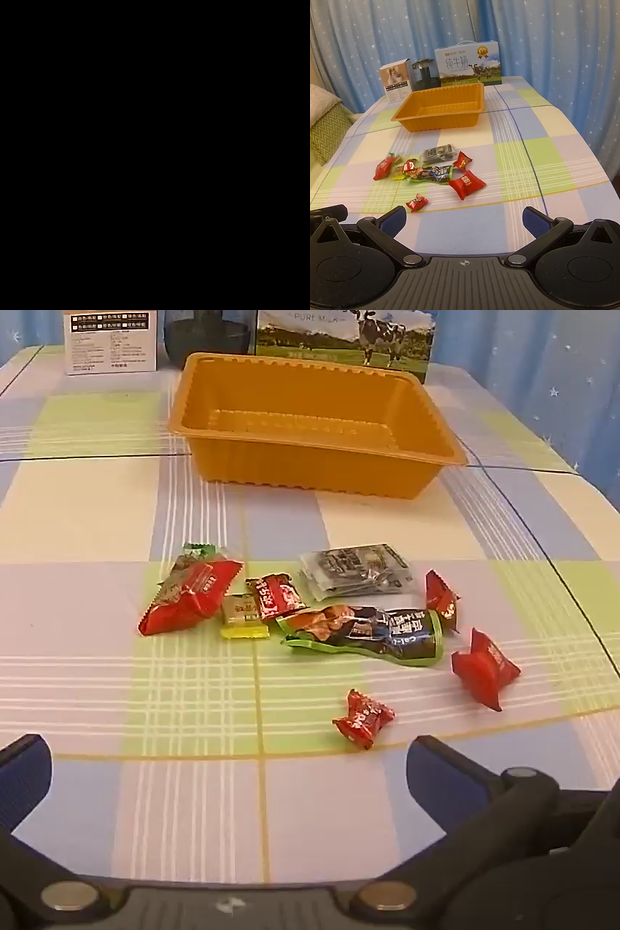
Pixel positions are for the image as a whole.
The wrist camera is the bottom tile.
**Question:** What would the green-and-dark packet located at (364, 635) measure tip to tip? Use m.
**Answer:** About 0.109 m.

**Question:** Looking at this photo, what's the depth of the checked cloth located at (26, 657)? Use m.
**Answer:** About 0.343 m.

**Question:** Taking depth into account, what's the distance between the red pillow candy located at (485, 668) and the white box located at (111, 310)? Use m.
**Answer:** About 0.656 m.

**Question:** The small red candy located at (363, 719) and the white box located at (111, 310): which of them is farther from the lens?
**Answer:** The white box.

